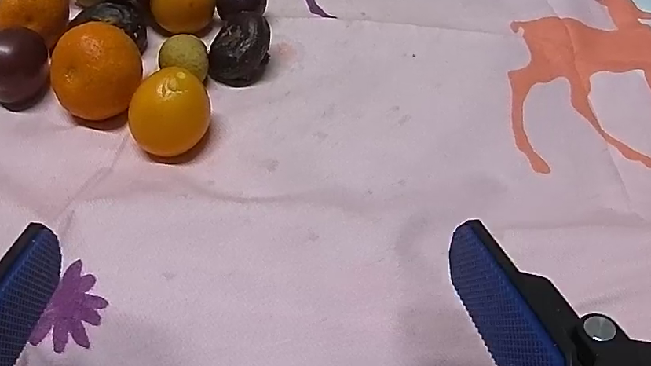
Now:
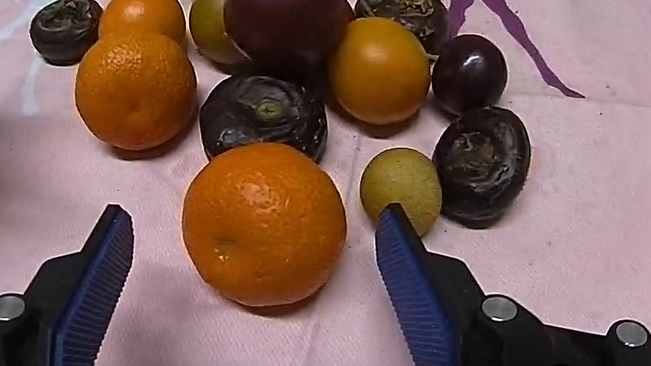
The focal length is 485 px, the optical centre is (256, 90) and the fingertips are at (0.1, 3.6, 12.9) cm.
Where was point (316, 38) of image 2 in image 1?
out of view
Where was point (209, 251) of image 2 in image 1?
[62, 77]
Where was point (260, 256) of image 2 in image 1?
[86, 71]
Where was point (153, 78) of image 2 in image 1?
[41, 2]
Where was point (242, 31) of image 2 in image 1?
out of view
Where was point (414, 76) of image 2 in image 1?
out of view
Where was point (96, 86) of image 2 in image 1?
[6, 8]
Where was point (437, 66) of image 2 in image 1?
out of view
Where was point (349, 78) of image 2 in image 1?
[159, 2]
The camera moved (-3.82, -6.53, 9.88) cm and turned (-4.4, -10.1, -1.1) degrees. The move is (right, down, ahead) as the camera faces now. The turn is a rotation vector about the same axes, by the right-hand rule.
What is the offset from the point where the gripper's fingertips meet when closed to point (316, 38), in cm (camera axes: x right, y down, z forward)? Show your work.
Same point in image 1: out of view, so can't triangulate
Estimated depth ≈ 15.6 cm
Right of the camera = (x - centre x) × depth / focal length = (316 - 256) × 15.6 / 485 = 1.9 cm
Down from the camera = (y - centre y) × depth / focal length = (38 - 90) × 15.6 / 485 = -1.7 cm
From the fingertips = (right, down, depth) - fingertips = (1.9, -1.7, 15.6) - (0.1, 3.6, 12.9) = (1.8, -5.3, 2.7) cm
Between the fingers? no
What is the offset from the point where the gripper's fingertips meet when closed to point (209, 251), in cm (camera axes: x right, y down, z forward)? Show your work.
Same point in image 1: (62, 77)
Lens distortion: small
Corrected for the turn = (62, 77) rotated by (4.4, 10.1, 1.1) degrees = (155, 38)
Disparity in y = 38 - 251 = -213 px
Pixels from centre = 38 - 90 = -52 px
Depth = (focal length × move down - pixels from centre × move ahead) / disparity = (485 × (-6.53) - (-52) × 9.88) / (-213) = (-3167.05 - (-513.76)) / (-213) = -2653.29 / (-213) = 12.5 cm
Right of the camera ≈ -1.3 cm
Down from the camera ≈ 4.3 cm
From the fingertips = (right, down, depth) - fingertips = (-1.3, 4.3, 12.5) - (0.1, 3.6, 12.9) = (-1.4, 0.7, -0.4) cm
Between the fingers? yes
